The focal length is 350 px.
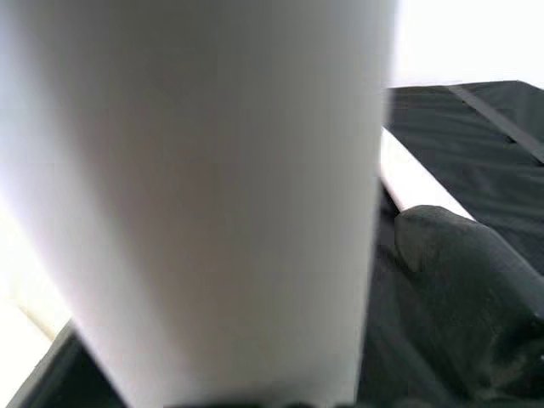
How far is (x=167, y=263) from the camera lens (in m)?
0.047

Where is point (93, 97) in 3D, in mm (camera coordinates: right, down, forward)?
(-21, -12, 39)

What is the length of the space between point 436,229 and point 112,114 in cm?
6.9

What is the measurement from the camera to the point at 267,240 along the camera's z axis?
5.0 centimetres

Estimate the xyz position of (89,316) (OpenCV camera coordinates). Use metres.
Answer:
(-0.029, 0.018, 0.054)

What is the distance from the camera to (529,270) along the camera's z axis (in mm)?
61

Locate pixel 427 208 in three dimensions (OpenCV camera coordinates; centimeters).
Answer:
(4.4, 0.3, 9.8)

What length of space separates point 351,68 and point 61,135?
0.048 m

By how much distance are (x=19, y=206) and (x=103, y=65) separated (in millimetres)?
26

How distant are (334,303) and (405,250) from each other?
0.030 metres

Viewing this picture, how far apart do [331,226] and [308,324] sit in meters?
0.018

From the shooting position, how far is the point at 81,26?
0.037 metres

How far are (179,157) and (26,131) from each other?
0.77 inches

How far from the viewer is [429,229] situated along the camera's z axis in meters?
0.080

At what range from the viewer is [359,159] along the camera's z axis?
0.235 ft

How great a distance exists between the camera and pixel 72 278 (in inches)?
2.05

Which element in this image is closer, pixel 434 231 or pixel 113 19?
pixel 113 19

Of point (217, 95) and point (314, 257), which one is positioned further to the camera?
point (314, 257)

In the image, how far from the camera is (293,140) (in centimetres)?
4.9

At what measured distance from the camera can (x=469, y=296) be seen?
0.218ft
